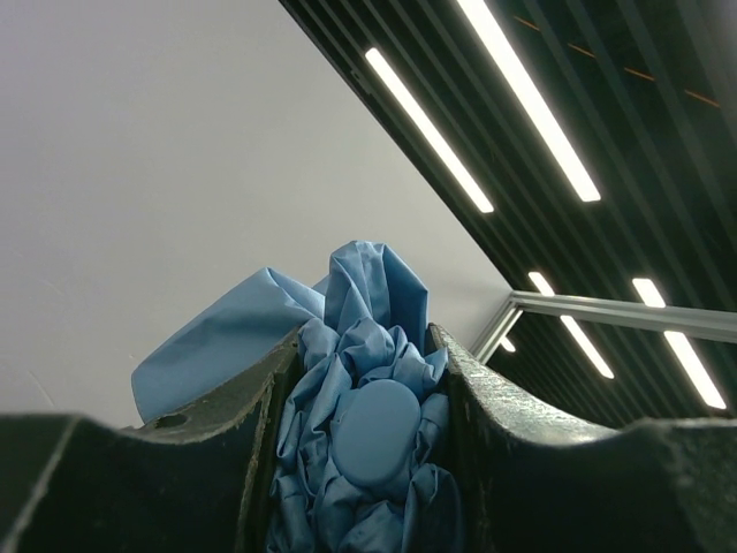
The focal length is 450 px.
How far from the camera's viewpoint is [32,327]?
60.4 centimetres

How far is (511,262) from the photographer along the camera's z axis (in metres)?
2.814

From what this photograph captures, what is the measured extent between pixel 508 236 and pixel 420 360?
2691 mm

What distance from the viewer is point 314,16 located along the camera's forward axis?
7.622 ft

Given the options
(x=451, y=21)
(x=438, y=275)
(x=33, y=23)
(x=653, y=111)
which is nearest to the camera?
(x=33, y=23)

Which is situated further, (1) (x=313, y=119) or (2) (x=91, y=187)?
(1) (x=313, y=119)

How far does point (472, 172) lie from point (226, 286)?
6.433 ft

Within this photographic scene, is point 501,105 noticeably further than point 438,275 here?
Yes

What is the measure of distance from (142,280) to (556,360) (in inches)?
123.21

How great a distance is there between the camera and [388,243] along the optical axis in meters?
0.816

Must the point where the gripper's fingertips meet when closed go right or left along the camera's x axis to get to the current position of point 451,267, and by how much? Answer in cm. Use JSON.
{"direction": "right", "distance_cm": 15.0}

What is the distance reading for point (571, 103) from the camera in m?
1.763

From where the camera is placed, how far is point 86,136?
608 mm

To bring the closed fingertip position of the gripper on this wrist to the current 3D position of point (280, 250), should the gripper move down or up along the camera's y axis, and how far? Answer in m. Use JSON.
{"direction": "up", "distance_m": 0.064}

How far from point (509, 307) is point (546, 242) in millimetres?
1724

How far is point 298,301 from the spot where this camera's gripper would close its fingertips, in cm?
2.7

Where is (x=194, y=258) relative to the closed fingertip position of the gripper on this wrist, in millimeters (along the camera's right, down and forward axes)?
(-274, -49, 534)

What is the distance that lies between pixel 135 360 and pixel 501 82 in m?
1.799

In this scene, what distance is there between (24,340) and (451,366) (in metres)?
0.701

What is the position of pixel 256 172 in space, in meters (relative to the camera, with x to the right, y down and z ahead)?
(-0.187, -0.166, 0.707)

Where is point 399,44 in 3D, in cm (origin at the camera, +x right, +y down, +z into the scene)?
(10.8, -107.1, 205.9)

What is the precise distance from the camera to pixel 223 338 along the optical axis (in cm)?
15.6

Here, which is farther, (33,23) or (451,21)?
(451,21)

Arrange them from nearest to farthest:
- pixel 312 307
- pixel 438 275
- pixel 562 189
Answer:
pixel 312 307
pixel 438 275
pixel 562 189

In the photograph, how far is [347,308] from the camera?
12.7cm

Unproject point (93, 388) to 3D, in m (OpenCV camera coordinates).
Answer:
(-0.403, 0.159, 0.640)

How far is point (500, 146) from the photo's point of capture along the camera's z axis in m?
2.158
